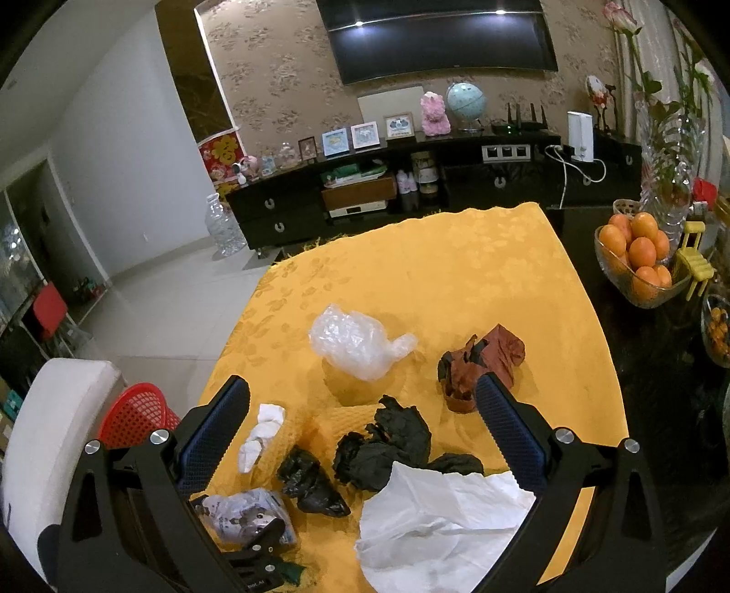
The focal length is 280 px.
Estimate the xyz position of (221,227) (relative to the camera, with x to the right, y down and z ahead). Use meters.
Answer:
(-0.933, -0.483, 1.662)

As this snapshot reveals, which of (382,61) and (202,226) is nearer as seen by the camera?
(382,61)

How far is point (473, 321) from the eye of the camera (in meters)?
0.326

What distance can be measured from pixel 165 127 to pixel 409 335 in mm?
2254

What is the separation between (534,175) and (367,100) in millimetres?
965

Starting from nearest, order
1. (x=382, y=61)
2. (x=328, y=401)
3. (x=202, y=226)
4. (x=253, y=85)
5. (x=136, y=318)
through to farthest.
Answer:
(x=328, y=401), (x=382, y=61), (x=253, y=85), (x=136, y=318), (x=202, y=226)

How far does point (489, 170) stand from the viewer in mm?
1024

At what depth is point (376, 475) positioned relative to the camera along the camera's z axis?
0.168m

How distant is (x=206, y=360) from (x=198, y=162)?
4.814 feet

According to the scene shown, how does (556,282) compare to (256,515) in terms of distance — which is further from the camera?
(556,282)

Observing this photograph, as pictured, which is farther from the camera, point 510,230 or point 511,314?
point 510,230

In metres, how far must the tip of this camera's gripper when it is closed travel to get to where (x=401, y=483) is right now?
0.080

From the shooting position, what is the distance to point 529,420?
7.1 cm

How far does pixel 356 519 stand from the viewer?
7.35 inches

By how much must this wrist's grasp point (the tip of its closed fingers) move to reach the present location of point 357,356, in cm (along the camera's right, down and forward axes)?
(-0.6, 2.1, 15.0)

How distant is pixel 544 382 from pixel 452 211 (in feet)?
3.502

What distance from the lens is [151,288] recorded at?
71.96 inches

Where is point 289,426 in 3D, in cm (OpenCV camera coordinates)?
(-6.2, 10.8, 21.7)

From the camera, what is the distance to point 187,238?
6.734 ft

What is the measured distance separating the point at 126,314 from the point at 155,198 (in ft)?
3.276

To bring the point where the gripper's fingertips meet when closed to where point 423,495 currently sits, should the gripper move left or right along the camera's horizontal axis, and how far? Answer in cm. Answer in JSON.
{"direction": "right", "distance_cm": 3.5}

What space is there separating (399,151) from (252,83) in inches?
42.33

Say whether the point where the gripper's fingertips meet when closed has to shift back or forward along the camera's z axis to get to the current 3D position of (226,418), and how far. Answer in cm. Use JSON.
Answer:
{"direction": "back", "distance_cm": 4.4}

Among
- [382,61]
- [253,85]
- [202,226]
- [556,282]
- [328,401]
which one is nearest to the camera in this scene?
[328,401]

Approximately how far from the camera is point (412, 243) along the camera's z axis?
49.9 cm

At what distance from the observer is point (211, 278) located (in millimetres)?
1554

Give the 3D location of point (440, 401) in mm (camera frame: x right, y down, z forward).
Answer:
(77, 101, 260)
